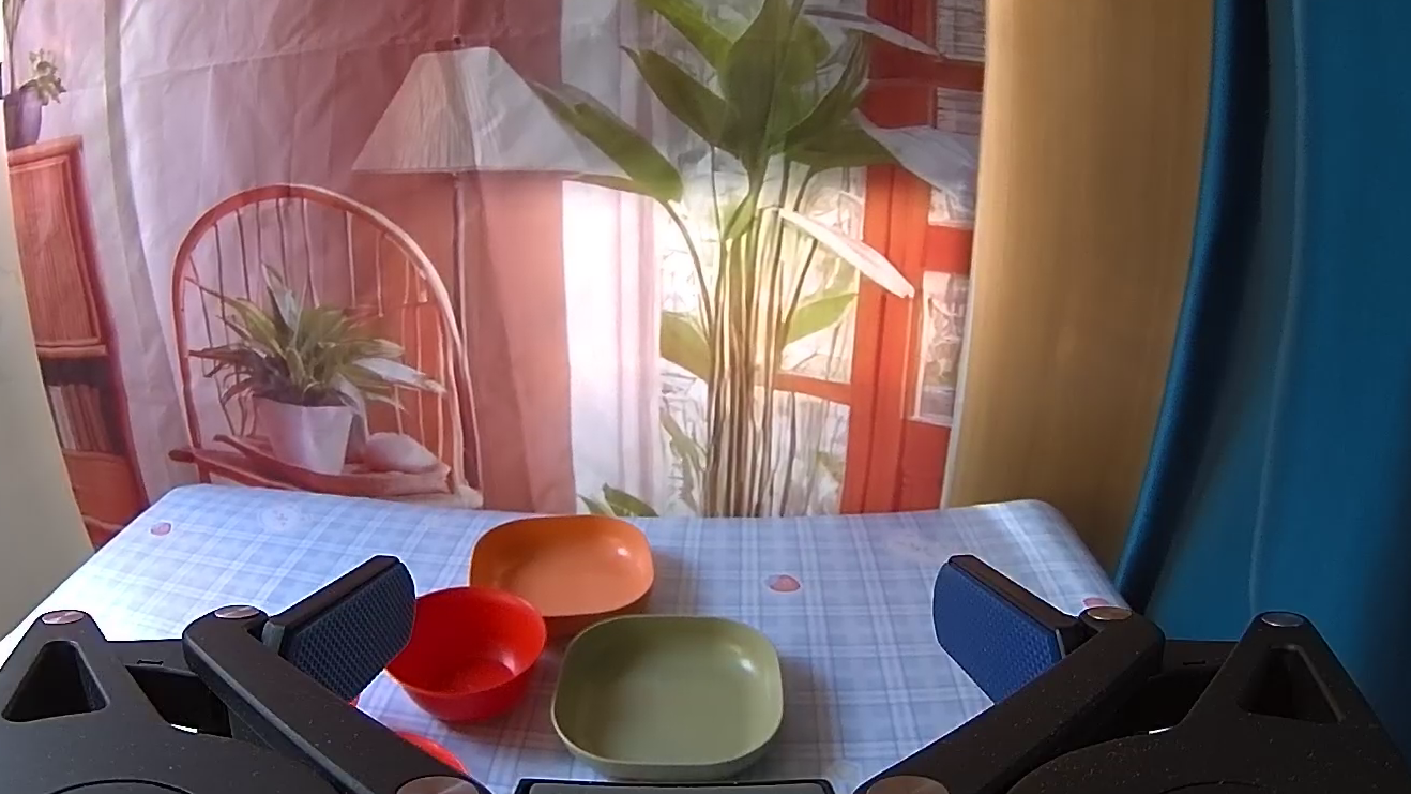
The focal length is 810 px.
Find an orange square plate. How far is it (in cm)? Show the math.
Position in the image: (583, 570)
Edge pixels: (469, 581), (653, 570)
Size in pixels = √((653 − 469)² + (581 − 570)²) = 184 px
Real size ≈ 15.0 cm
Distance = focal length × real size ÷ size in pixels = 810 × 15.0 ÷ 184 = 66.0 cm
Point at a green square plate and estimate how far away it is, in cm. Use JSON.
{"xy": [655, 695], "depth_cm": 50.9}
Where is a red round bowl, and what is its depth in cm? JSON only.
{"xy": [476, 643], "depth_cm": 55.1}
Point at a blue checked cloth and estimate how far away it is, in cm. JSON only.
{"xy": [869, 686], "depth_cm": 52.7}
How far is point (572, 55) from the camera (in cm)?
69.9
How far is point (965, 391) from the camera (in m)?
0.762
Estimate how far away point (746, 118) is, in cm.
70.3
